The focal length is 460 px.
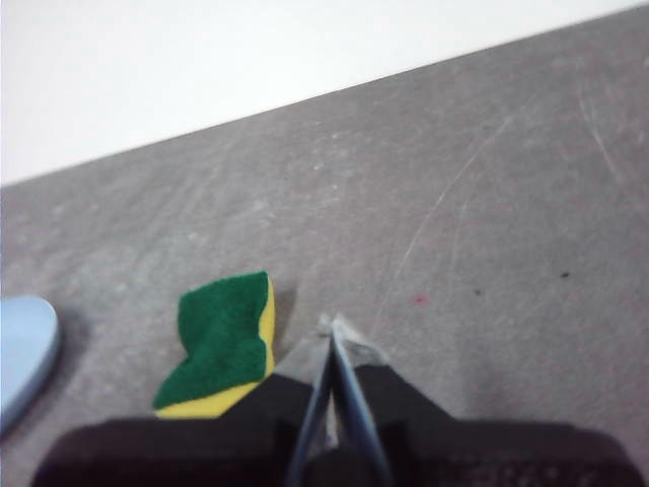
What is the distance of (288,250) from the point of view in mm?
404

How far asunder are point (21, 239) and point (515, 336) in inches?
24.91

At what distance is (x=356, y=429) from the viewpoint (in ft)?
0.302

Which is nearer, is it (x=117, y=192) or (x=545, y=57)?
(x=545, y=57)

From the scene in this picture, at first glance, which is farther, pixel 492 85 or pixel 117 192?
pixel 117 192

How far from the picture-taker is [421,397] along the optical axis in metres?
0.088

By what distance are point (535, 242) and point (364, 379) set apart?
0.262 meters

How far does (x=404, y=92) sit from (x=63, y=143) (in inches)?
24.33

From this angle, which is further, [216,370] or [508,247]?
[508,247]

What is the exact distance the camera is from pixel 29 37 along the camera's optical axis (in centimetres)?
73.1

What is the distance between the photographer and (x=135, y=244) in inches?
19.88

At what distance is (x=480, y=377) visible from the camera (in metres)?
0.246

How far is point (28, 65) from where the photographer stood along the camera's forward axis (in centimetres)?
75.7

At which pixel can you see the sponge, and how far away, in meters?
[219,340], 0.283 meters

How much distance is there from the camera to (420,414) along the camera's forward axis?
0.265ft

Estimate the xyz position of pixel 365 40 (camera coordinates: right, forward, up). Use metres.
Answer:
(0.051, 0.709, 0.313)

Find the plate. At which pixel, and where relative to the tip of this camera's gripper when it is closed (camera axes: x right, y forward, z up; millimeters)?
[21, 350], offset (-260, 251, -65)

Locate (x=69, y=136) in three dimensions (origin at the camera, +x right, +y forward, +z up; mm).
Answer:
(-472, 824, 190)

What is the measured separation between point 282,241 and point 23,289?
30.2 cm
